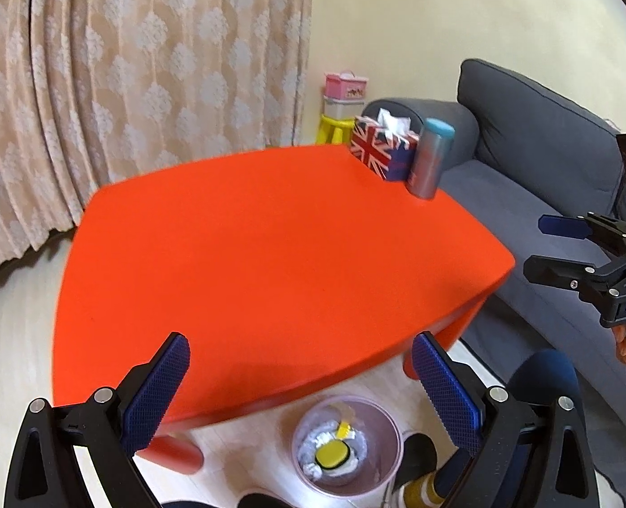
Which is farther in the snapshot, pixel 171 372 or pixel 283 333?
pixel 283 333

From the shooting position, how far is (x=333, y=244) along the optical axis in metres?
0.397

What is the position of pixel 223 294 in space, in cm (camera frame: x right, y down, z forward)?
(-10.5, 4.8, 31.1)

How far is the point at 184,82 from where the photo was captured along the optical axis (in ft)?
3.110

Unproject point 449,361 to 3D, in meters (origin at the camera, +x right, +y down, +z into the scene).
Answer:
(0.049, 0.038, 0.084)

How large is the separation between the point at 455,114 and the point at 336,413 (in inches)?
38.91

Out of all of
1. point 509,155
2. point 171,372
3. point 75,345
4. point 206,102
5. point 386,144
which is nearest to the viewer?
point 171,372

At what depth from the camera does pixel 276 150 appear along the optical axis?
63.6 cm

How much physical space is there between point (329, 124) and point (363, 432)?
1612 mm

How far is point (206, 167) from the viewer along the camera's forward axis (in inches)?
21.48

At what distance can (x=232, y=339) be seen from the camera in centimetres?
26.9

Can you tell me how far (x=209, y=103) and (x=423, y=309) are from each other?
1232 millimetres

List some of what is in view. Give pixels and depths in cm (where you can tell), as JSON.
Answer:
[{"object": "flag-print tissue box", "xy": [381, 152], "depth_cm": 54.9}, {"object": "grey tumbler", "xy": [430, 158], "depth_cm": 47.6}, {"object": "grey sofa", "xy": [536, 145]}, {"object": "orange table", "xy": [280, 243], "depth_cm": 38.6}]

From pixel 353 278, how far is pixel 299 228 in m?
0.120

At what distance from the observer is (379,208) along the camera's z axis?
18.97 inches

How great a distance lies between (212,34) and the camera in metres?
0.842

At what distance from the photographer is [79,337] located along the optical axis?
0.230 m

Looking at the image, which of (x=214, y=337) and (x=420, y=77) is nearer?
(x=214, y=337)
